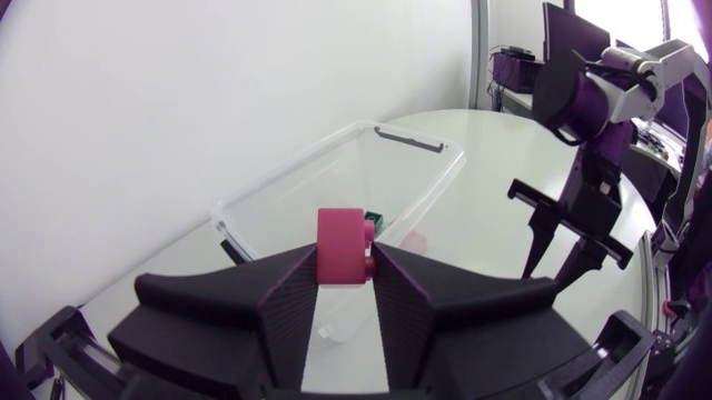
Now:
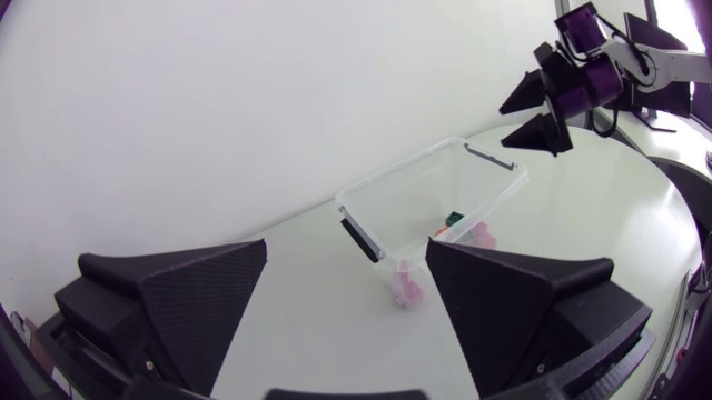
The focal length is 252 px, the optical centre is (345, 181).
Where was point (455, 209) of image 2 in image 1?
[369, 208]
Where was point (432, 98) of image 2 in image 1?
[330, 85]
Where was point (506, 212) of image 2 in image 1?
[430, 205]
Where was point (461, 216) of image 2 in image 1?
[378, 215]
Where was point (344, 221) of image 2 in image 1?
[224, 243]
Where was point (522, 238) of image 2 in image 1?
[455, 231]
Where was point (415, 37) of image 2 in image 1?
[314, 16]
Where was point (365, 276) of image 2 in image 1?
hidden
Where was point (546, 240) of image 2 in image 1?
[485, 230]
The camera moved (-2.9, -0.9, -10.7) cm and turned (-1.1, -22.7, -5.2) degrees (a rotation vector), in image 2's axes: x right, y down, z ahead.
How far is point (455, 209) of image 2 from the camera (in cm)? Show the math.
Same point in image 1: (369, 208)
Lens distortion: too large to triangulate
Depth by eye ≈ 52.4 cm
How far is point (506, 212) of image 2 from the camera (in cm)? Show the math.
Same point in image 1: (430, 205)
Lens distortion: too large to triangulate
Depth by eye ≈ 49.0 cm
